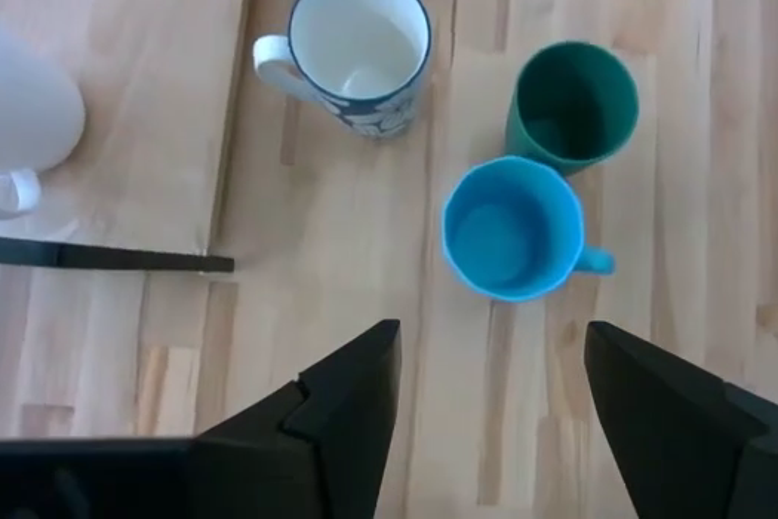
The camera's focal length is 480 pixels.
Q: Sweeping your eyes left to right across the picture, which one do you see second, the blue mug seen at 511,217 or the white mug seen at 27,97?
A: The blue mug.
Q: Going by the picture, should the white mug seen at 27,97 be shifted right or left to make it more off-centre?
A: Left.
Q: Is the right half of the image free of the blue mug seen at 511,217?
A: No.
